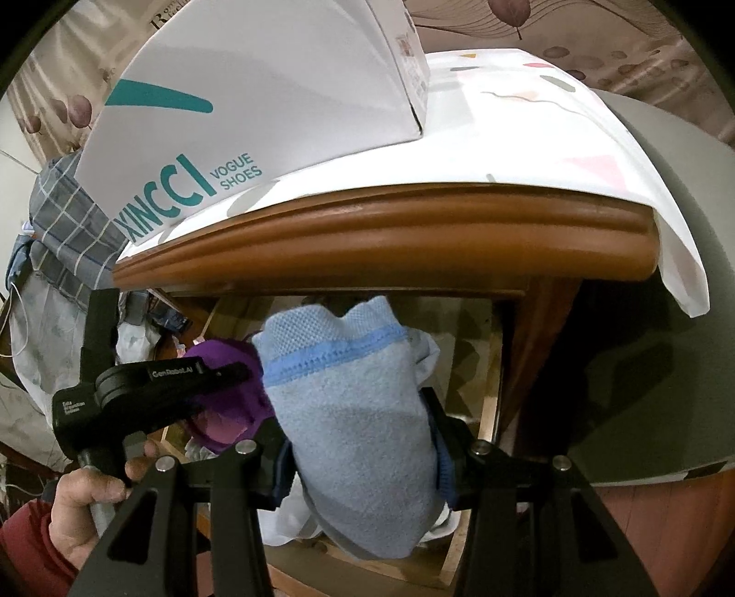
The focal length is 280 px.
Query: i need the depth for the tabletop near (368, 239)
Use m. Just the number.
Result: 0.097
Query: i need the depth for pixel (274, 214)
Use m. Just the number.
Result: 0.111
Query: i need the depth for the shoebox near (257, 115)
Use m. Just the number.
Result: 0.099
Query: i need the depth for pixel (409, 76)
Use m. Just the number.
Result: 0.094
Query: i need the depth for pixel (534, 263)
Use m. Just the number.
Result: 0.076
